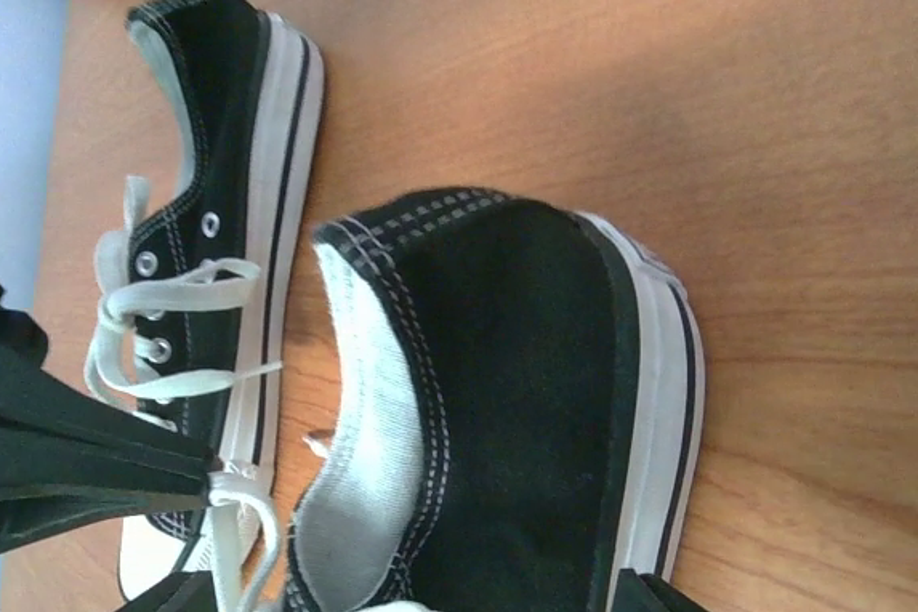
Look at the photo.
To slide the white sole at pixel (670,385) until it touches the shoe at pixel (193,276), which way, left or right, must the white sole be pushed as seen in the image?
left
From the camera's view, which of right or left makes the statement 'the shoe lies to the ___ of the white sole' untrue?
right
